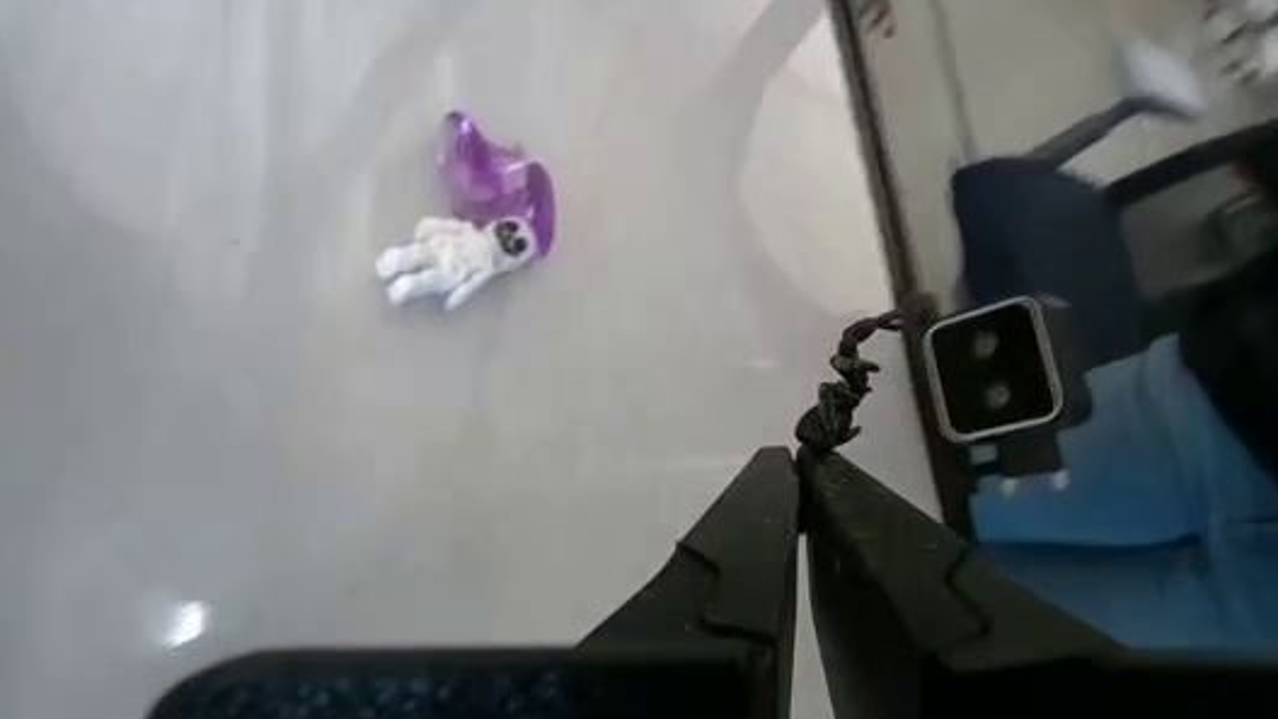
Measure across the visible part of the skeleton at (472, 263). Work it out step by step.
Physical size ≈ 3.3 cm
Opposite edges: (376, 263), (528, 263)
Apparent size = 528 − 376 = 152 px
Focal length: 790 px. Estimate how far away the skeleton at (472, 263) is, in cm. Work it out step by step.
Depth = focal length × physical size / apparent size = 790 × 3.3 / 152 = 17.2 cm
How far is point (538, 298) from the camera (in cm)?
19.1
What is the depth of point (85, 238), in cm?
13.4
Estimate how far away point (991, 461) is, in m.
0.274
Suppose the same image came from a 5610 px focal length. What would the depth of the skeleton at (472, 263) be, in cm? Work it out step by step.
Depth = focal length × physical size / apparent size = 5610 × 3.3 / 152 = 121.8 cm
